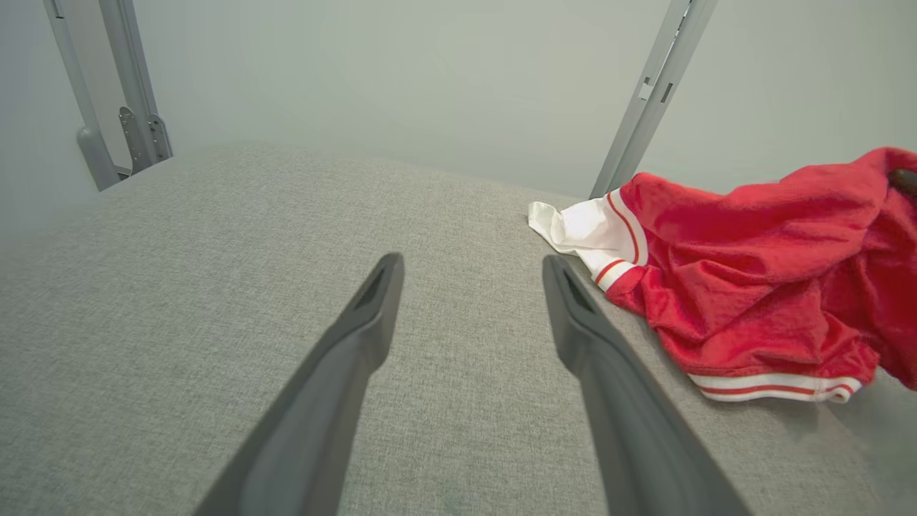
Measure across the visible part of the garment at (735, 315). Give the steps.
Real span: about 13.4 cm
Edges: (723, 195), (745, 399)
Span in pixels = sqrt((745 - 723)^2 + (399 - 195)^2) = 205 px
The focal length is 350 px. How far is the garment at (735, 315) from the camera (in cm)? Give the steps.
Distance = focal length * real span / span in pixels = 350 * 13.4 / 205 = 22.9 cm
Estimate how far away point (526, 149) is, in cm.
71.8
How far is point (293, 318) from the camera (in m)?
0.217
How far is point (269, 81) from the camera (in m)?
0.686
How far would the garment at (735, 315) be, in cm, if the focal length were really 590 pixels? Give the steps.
Distance = focal length * real span / span in pixels = 590 * 13.4 / 205 = 38.6 cm
